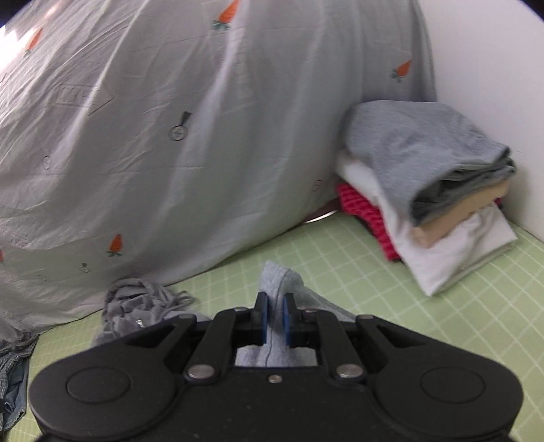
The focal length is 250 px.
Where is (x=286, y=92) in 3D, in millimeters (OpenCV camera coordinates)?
(13, -232, 365)

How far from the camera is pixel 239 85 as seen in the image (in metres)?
0.342

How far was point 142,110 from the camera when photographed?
33.0 centimetres

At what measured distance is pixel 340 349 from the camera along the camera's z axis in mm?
66

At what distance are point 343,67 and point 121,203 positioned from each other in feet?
1.533

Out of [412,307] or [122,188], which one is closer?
[412,307]

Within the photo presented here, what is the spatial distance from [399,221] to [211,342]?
0.347 meters

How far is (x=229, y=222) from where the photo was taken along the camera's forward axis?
0.484m

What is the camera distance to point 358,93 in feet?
1.300

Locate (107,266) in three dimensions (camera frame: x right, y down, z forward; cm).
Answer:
(-39.4, 7.0, 48.3)

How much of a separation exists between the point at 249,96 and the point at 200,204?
0.695 ft

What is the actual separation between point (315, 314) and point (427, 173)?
0.811 ft

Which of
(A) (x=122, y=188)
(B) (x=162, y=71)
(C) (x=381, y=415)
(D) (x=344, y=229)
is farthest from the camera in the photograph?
(D) (x=344, y=229)

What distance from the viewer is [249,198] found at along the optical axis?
46.1cm

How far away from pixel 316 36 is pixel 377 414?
0.459 meters

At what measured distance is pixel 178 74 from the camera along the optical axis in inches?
12.44

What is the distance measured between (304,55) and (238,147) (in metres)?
0.193

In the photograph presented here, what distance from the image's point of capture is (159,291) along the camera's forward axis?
19.03 inches

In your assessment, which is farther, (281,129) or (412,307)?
(281,129)

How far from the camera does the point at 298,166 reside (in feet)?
1.464

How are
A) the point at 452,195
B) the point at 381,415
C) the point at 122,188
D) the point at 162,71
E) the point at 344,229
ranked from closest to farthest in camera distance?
the point at 381,415 < the point at 452,195 < the point at 162,71 < the point at 122,188 < the point at 344,229

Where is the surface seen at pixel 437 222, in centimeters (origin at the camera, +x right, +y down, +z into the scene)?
(21.1, -1.8, 28.9)

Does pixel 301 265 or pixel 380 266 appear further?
pixel 301 265
